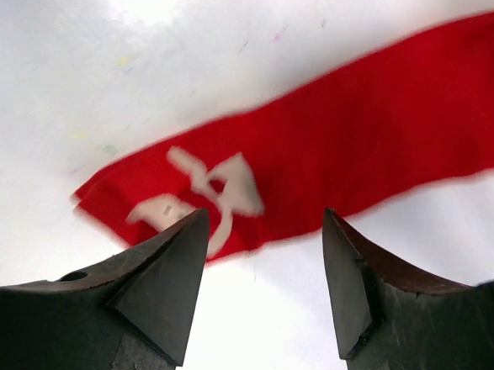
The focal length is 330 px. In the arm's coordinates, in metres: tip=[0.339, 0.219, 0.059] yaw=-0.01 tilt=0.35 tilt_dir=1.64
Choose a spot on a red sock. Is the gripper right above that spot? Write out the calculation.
Red sock: at (440, 106)
Where the gripper would land: (269, 173)
Offset right in the picture ≈ 0.085 m
Offset up in the picture ≈ 0.040 m
Picture right, in the arm's axes = (cos(yaw), sin(yaw)) = (cos(-0.01), sin(-0.01)) = (1.000, -0.010)
Picture up, in the arm's axes = (-sin(yaw), cos(yaw)) = (0.010, 1.000)
Move = offset right · picture right + offset up · picture up = 0.085 · (1.000, -0.010) + 0.040 · (0.010, 1.000) = (0.085, 0.039) m
Goal = tip + move = (0.339, 0.219) + (0.085, 0.039) = (0.424, 0.258) m
Length of the move = √(0.085² + 0.039²) = 0.094 m
Lined up (within 0.02 m)? 0.094 ≥ 0.02, so no
